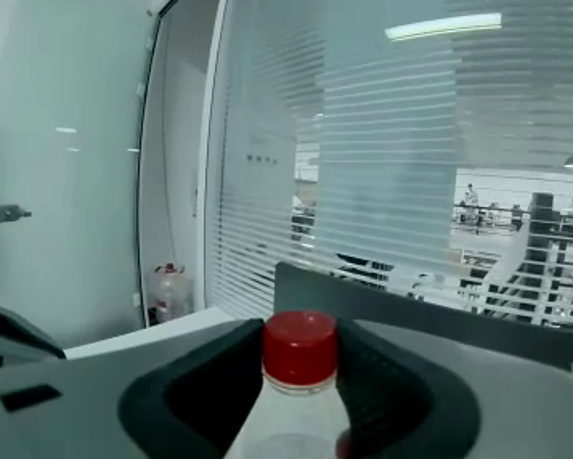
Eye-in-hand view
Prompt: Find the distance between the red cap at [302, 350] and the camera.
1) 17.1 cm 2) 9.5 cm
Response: 2)

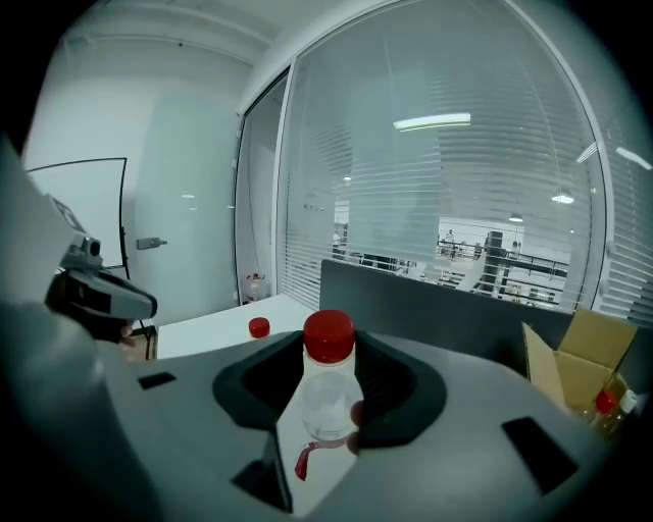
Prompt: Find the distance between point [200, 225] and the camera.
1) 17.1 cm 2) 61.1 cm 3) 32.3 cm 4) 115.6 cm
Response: 4)

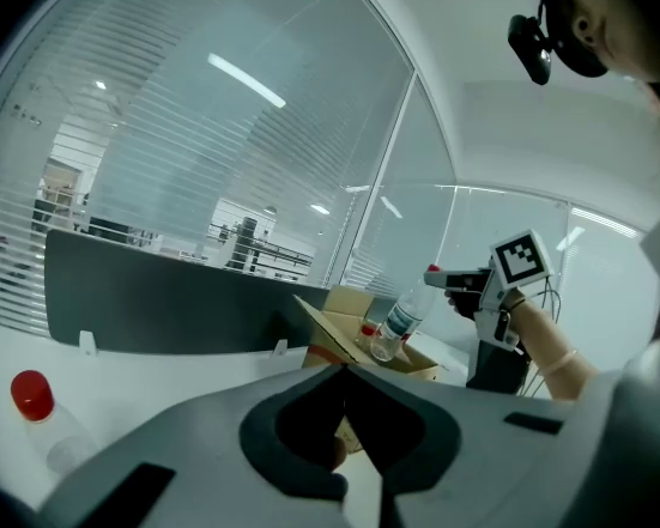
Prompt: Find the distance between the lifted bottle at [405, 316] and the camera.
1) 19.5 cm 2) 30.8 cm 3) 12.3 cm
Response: 2)

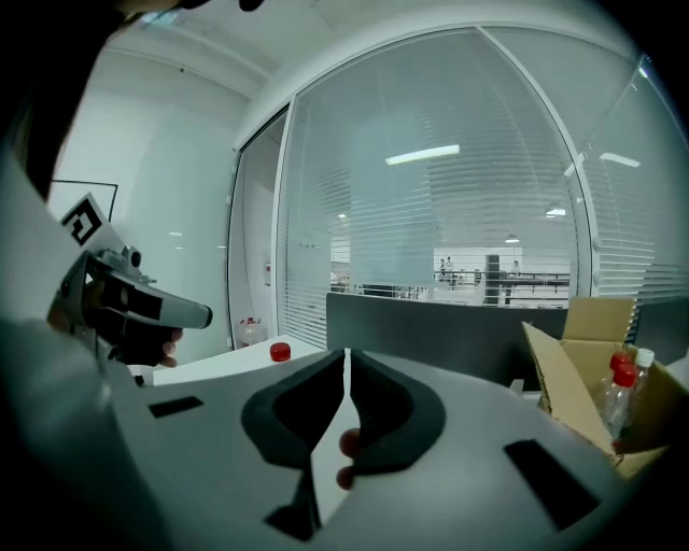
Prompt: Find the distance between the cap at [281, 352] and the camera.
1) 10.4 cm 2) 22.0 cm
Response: 2)

